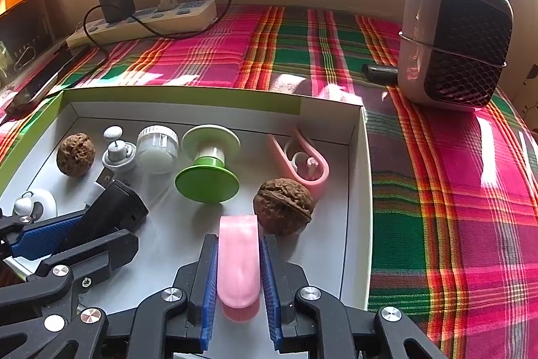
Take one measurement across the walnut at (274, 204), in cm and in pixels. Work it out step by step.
Actual size ≈ 2.9 cm
Edges: (253, 199), (311, 213)
Apparent size = √((311 − 253)² + (213 − 199)²) = 60 px
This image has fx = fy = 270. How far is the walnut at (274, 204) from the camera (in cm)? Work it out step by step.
Distance = focal length × actual size / apparent size = 270 × 2.9 / 60 = 13.1 cm
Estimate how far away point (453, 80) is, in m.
0.15
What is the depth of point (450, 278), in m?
0.11
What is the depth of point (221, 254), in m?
0.10
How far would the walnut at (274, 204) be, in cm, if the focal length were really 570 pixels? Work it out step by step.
Distance = focal length × actual size / apparent size = 570 × 2.9 / 60 = 27.6 cm
